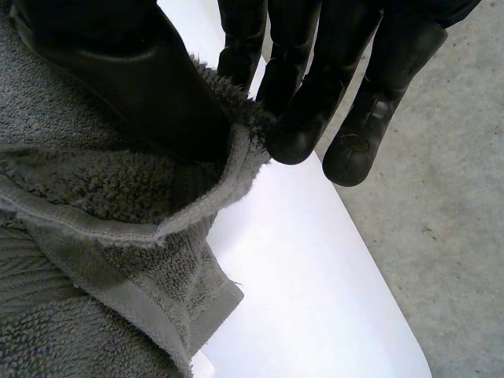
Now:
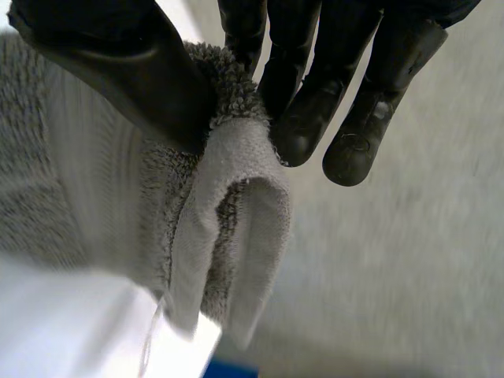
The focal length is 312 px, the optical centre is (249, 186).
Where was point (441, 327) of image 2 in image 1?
out of view
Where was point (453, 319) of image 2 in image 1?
out of view
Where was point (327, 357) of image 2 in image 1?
out of view
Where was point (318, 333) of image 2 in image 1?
out of view
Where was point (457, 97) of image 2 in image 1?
out of view
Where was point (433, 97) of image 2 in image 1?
out of view
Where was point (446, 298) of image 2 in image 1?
out of view
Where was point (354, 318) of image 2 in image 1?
out of view
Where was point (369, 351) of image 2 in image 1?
out of view
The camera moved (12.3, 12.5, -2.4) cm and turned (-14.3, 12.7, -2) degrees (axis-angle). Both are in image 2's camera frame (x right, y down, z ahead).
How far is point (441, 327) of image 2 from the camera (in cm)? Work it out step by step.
In image 1: out of view, so can't triangulate
Estimated depth ~ 68.5 cm
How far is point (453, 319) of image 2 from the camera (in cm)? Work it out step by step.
In image 1: out of view, so can't triangulate
Estimated depth ~ 66.9 cm
